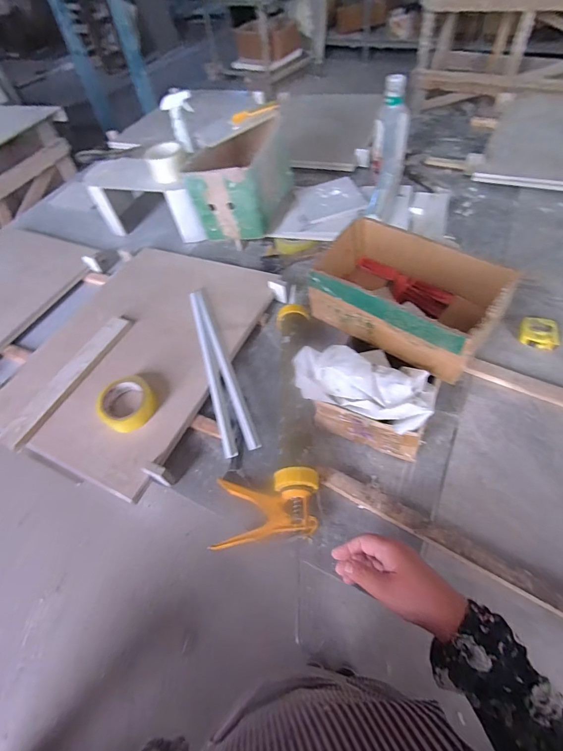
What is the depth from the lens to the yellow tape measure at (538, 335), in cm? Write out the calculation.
Opposite edges: (517, 335), (560, 335)
Physical span parallel to the image plane ≈ 8.1 cm
Span in the image = 560 - 517 = 43 px
Focal length ≈ 360 px
Distance = focal length · physical span / span in the image = 360 · 8.1 / 43 = 67.8 cm
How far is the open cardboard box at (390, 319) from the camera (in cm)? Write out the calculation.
Opposite edges: (326, 249), (492, 330)
Physical span parallel to the image plane ≈ 28.8 cm
Span in the image = √((492 - 326)² + (330 - 249)²) = 185 px
Distance = focal length · physical span / span in the image = 360 · 28.8 / 185 = 56.0 cm
